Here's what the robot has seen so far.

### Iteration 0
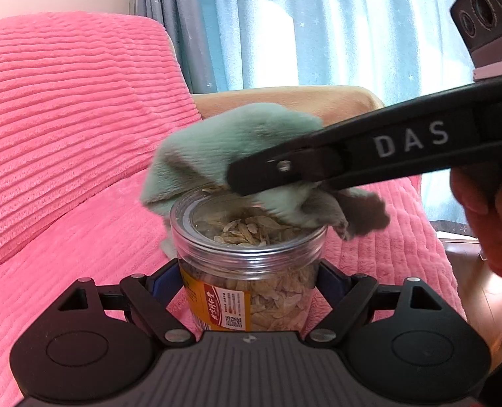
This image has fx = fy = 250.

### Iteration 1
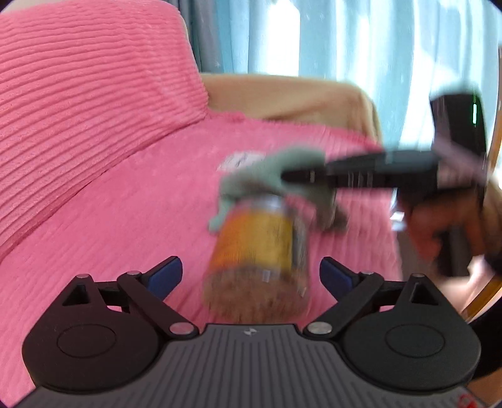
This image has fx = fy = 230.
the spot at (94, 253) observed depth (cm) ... 27.1
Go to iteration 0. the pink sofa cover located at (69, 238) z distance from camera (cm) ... 28.0
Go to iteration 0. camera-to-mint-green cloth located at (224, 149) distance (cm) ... 11.6
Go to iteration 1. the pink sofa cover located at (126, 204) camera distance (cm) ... 36.2
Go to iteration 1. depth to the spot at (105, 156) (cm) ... 42.9
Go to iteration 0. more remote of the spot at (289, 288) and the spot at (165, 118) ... spot at (165, 118)
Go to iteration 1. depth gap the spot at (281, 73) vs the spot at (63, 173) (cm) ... 39.0
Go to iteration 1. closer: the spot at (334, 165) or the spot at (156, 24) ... spot at (334, 165)
